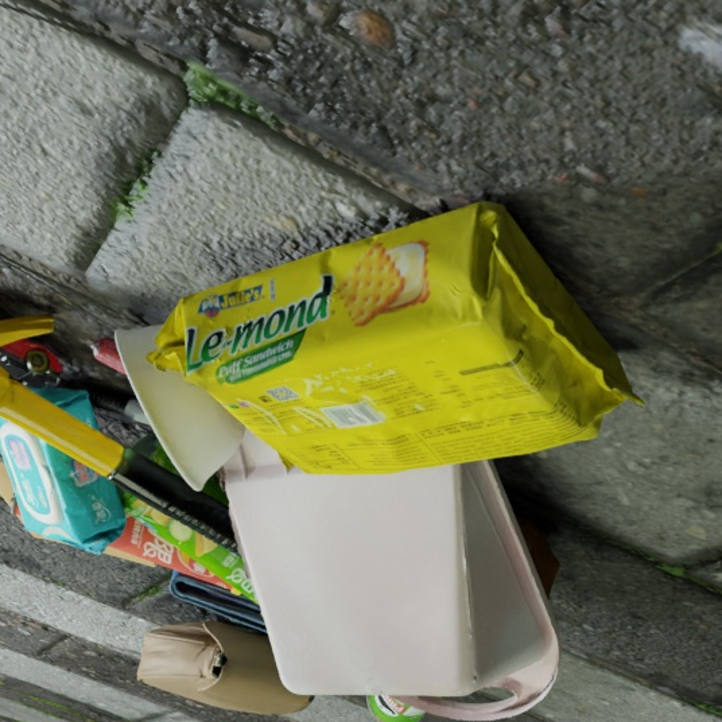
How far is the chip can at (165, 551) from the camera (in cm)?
109.2
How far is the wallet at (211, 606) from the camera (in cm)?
118.2
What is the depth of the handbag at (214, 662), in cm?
142.9
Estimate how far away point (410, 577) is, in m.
0.83
